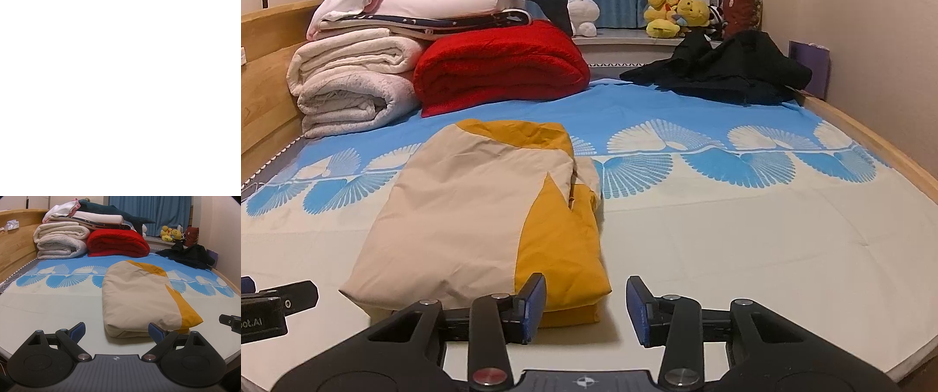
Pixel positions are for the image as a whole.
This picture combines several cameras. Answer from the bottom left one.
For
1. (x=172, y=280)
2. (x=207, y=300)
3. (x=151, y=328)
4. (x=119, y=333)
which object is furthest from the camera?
(x=172, y=280)

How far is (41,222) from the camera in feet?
2.928

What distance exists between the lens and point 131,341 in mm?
311

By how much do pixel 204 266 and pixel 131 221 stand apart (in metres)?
0.934

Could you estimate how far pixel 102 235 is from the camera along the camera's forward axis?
854 millimetres

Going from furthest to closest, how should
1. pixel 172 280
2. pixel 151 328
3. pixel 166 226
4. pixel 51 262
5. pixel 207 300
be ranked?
1. pixel 166 226
2. pixel 51 262
3. pixel 172 280
4. pixel 207 300
5. pixel 151 328

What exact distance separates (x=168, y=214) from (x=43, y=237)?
7.313ft

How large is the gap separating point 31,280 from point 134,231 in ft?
3.392

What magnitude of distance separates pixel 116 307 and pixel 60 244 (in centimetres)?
94.0

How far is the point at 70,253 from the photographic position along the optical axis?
91.5 cm

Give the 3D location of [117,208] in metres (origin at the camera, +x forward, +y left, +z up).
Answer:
(1.608, 0.007, 1.651)

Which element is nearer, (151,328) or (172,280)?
(151,328)

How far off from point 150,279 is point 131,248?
1.988 feet

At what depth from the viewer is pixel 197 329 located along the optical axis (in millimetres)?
337

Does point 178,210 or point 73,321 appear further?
point 178,210

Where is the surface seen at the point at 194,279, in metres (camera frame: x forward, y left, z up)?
(0.719, -0.588, 0.138)

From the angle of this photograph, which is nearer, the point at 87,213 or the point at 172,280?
the point at 172,280

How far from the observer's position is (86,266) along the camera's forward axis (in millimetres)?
782

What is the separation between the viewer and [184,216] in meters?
1.563

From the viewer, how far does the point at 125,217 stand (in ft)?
3.150

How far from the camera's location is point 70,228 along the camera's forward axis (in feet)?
2.771

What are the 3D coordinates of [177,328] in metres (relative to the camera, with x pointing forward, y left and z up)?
(0.278, -0.169, -0.088)

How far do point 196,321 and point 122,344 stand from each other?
0.234 metres
